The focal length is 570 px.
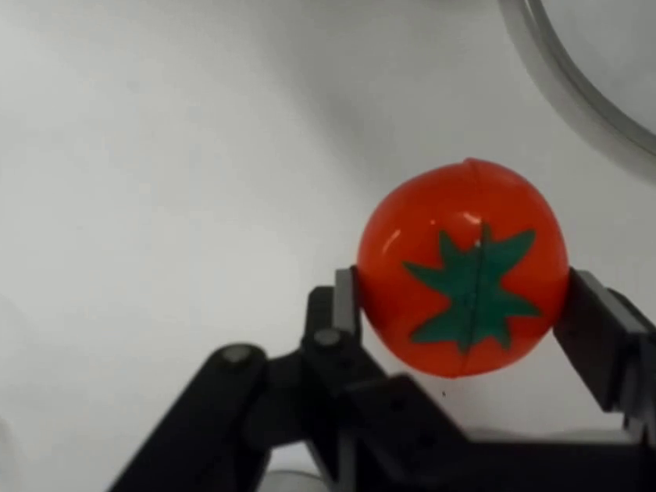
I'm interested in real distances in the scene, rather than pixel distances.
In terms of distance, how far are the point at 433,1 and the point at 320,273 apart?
12.5 centimetres

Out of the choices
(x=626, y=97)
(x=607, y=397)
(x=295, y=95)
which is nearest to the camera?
(x=607, y=397)

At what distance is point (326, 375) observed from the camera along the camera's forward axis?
0.113 metres

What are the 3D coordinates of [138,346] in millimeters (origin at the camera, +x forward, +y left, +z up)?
(302, 98, -52)

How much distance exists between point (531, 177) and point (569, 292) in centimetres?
8.5

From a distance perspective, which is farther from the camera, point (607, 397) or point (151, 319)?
point (151, 319)

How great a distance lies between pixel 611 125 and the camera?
0.711 feet

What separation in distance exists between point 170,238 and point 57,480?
0.181m

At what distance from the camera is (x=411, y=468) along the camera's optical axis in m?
0.083

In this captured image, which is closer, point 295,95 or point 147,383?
point 295,95

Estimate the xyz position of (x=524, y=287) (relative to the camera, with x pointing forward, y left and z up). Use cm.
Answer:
(14.2, -4.9, -1.0)

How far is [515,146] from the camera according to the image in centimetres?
22.8

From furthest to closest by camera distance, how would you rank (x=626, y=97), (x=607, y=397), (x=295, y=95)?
(x=295, y=95) > (x=626, y=97) > (x=607, y=397)

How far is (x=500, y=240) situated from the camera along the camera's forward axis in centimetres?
13.9

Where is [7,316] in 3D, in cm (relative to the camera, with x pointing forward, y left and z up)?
(31.4, 17.1, -3.8)

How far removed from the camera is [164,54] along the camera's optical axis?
246 millimetres

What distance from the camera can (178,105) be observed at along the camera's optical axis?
253 millimetres

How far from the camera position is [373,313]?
155 mm

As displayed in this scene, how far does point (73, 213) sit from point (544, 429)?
0.249 metres

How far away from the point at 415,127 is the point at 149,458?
0.177 m

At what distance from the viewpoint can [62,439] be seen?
0.336 m

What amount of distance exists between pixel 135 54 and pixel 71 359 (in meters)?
0.168

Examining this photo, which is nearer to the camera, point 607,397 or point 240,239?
point 607,397
